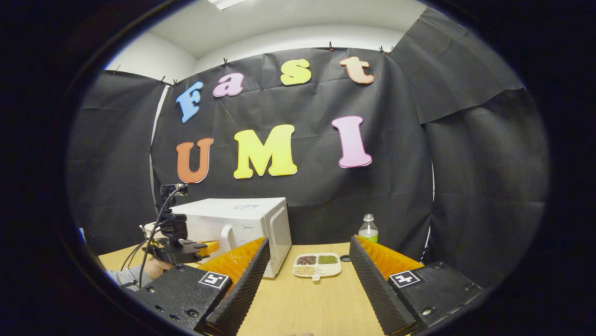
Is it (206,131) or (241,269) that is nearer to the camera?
(241,269)

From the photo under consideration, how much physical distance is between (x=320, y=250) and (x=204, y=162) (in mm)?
817

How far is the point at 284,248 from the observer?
1.778ft

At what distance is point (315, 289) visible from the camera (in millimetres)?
336

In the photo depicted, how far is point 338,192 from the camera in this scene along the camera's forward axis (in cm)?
76.0

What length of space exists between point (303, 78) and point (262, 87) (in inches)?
9.79

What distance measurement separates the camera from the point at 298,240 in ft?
2.502

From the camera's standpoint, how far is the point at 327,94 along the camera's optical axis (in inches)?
31.70

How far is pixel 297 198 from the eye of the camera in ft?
2.568

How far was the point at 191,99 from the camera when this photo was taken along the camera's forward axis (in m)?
0.893

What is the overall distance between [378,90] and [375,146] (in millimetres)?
384

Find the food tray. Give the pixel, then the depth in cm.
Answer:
(316, 266), 45.0 cm

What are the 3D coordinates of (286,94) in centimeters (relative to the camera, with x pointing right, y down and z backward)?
(-6.7, -47.4, -84.2)

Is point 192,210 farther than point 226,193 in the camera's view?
No

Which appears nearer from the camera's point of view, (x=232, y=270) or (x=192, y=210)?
(x=232, y=270)

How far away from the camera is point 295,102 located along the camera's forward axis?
835mm

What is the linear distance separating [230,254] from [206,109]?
1090 millimetres

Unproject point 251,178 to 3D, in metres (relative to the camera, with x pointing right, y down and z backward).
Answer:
(-0.243, 0.063, -0.827)
